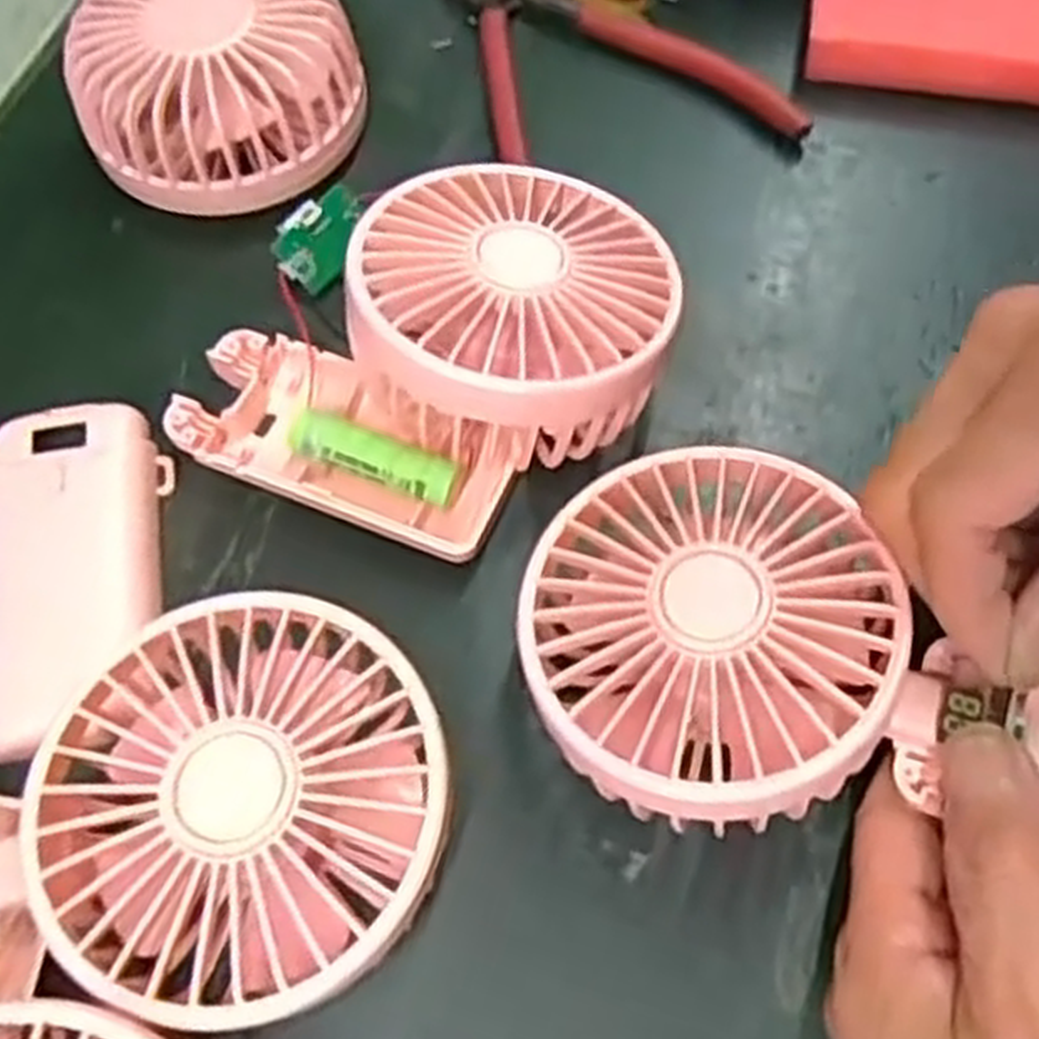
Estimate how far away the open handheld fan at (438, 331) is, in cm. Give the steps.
Edges: (293, 501), (628, 203)
True size ≈ 12.5 cm
Size in the image = √((628 - 293)² + (501 - 203)²) = 448 px
Focal length ≈ 1150 px
Depth = focal length × true size / size in the image = 1150 × 12.5 / 448 = 32.1 cm
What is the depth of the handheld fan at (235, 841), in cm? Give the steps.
Edges: (238, 592), (238, 1033)
True size ≈ 10.1 cm
Size in the image = 1033 - 592 = 441 px
Depth = focal length × true size / size in the image = 1150 × 10.1 / 441 = 26.3 cm
